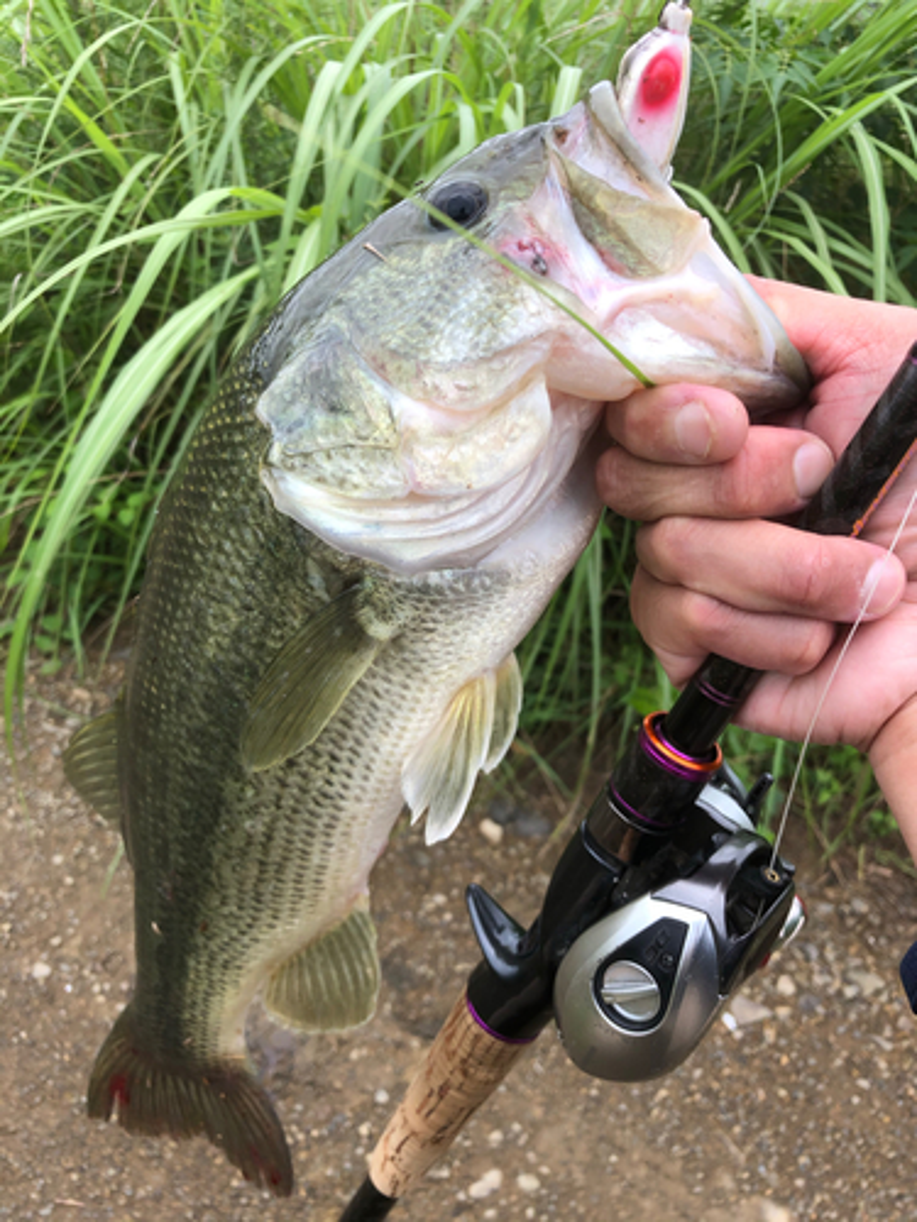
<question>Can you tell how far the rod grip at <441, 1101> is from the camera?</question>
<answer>The distance between the camera and the rod grip at <441, 1101> comes out to 17.6 inches.</answer>
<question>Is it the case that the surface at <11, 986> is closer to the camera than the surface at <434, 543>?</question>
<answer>No</answer>
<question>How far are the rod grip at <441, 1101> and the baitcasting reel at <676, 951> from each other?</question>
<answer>In the real scene, the rod grip at <441, 1101> and the baitcasting reel at <676, 951> are separated by 5.3 inches, point to point.</answer>
